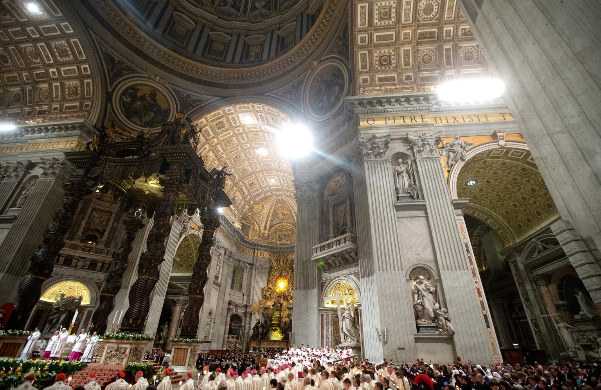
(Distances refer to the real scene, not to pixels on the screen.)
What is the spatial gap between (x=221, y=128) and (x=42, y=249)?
521 inches

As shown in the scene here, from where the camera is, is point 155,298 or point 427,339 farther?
point 155,298

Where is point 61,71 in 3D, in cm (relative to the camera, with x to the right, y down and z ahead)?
(-1300, -672, 1443)

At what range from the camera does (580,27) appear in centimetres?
258

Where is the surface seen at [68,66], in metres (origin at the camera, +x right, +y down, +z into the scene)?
(-12.59, -6.97, 14.38)

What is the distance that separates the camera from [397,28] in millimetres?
12344

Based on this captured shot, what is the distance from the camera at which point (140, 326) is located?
21.0 ft

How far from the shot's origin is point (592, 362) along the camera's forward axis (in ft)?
25.6

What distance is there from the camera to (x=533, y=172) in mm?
10703

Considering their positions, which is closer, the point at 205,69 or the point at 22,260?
the point at 22,260

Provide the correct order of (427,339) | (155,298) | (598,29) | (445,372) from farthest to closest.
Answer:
(155,298) → (427,339) → (445,372) → (598,29)

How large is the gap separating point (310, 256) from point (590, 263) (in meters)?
9.82

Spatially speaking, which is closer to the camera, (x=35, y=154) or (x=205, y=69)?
(x=35, y=154)

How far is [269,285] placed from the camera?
81.2 feet

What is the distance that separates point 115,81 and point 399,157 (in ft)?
52.6

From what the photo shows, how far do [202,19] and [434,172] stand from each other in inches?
718

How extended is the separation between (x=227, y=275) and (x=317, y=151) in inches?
565

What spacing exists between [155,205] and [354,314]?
9.66 metres

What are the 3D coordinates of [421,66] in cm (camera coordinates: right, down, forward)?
(584, -618, 1275)

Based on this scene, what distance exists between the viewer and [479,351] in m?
7.35

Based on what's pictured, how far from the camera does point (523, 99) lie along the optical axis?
342cm

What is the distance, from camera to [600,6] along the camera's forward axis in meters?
2.36

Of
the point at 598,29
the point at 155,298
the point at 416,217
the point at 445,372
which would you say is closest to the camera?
the point at 598,29
